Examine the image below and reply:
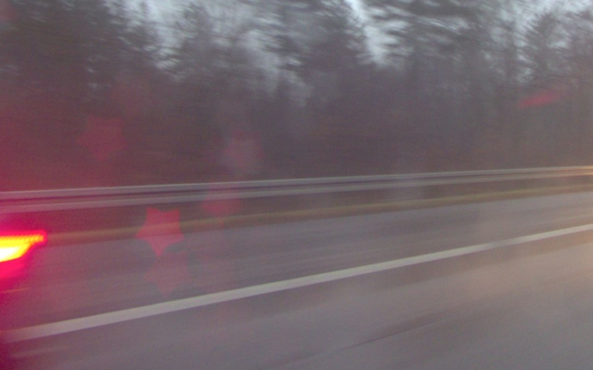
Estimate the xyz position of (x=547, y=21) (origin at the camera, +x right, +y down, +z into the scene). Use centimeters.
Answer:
(1762, -1098, 3771)

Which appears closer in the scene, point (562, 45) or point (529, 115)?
point (562, 45)

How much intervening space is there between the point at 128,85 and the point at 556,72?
3784cm

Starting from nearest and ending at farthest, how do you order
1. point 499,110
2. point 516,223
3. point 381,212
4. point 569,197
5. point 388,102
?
1. point 516,223
2. point 381,212
3. point 569,197
4. point 388,102
5. point 499,110

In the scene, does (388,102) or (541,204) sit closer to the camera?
(541,204)

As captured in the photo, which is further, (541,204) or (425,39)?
(425,39)

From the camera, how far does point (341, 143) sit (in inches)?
883

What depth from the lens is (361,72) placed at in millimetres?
20133

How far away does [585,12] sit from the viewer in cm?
3986

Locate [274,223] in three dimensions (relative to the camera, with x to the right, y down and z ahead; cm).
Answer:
(-37, 67, 1058)

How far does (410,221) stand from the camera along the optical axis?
10299 mm

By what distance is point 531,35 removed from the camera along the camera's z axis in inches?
1563

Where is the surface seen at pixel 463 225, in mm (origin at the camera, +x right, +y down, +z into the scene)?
(2987, 700, 9981)

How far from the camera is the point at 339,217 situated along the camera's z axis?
37.5 ft

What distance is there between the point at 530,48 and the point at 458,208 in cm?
3690

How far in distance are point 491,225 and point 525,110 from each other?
131ft

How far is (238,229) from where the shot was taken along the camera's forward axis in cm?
979

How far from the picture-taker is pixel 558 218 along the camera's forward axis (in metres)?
10.9

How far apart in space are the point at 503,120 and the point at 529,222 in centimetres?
3802

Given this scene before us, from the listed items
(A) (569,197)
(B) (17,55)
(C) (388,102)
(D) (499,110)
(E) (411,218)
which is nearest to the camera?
(E) (411,218)

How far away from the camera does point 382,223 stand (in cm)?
1036

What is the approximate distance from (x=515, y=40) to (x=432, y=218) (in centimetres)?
3987

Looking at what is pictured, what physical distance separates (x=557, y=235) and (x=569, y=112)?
55870mm
